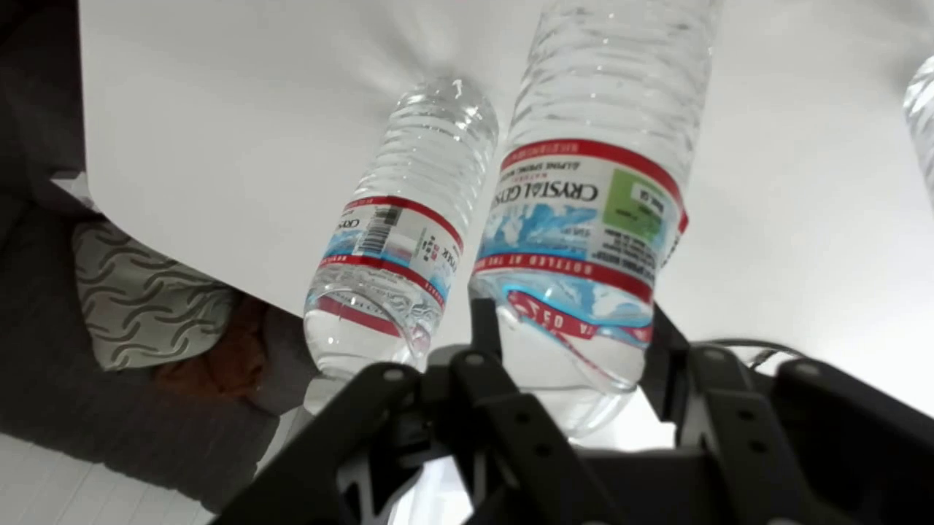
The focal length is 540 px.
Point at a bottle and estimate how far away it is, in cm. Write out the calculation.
Pixel: (384, 275)
Edge pixels: (335, 228), (456, 268)
Apparent span = √((456 - 335)² + (268 - 228)²) = 127 px
True span ≈ 6.0 cm
Distance = focal length × true span / apparent span = 540 × 6.0 / 127 = 25.5 cm
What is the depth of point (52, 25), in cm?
74.6
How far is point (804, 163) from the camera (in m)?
0.315
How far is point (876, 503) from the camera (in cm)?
10.4
